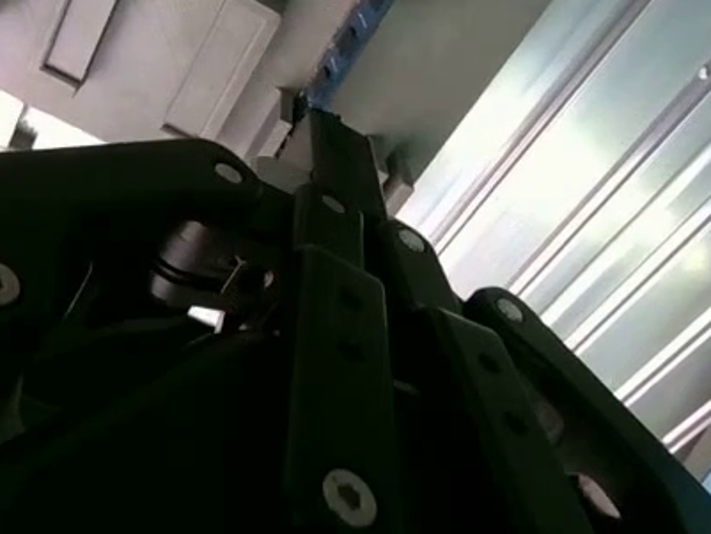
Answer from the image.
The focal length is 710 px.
### Tell me the distance from the viewpoint to the point at [84, 270]. I need it in cm.
~9.4 cm

### camera to the point at [304, 181] distance pls
I need it in cm.
~13.7 cm

### Say which is nearer to the lens: the point at [206, 128] or the point at [529, 433].
The point at [529, 433]

### What depth does the camera see the point at [541, 497] at? I need it in cm.
~8.1 cm

### How much distance separates the camera from the point at [438, 192]? I need it in cm.
~26.8 cm

### Please report the distance between the lens and the point at [401, 36]. I need it in cm.
~22.7 cm

### Can you measure the point at [529, 433] to the point at [438, 192]? I need it in cm.
~18.3 cm

